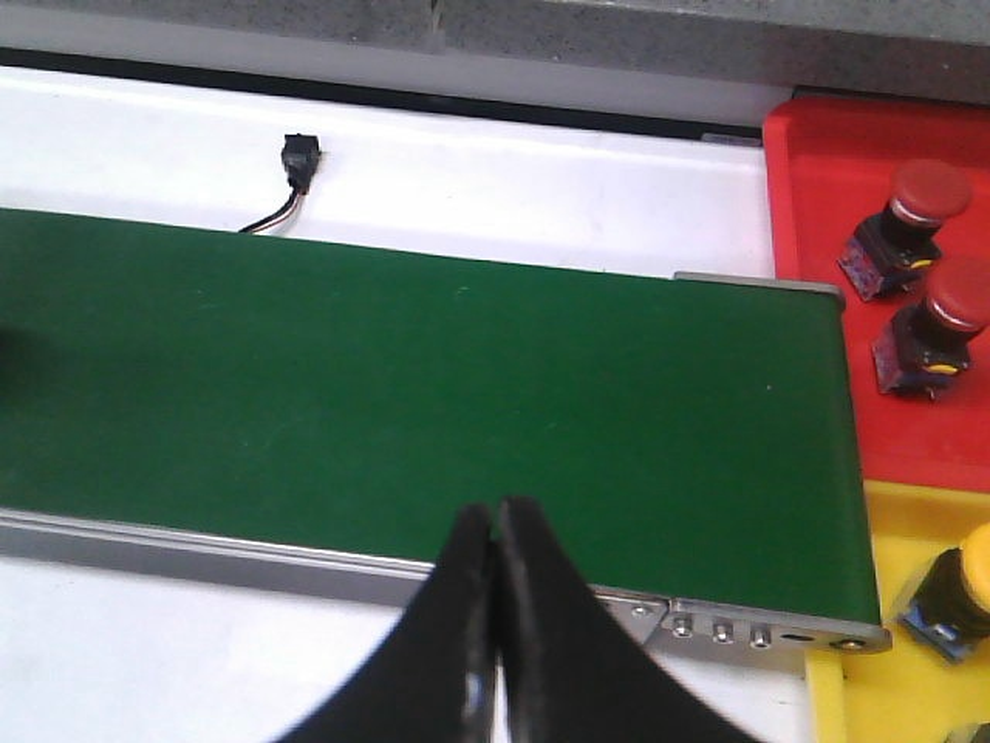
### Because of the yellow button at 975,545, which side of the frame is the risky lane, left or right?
Right

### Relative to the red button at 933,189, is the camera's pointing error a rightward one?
No

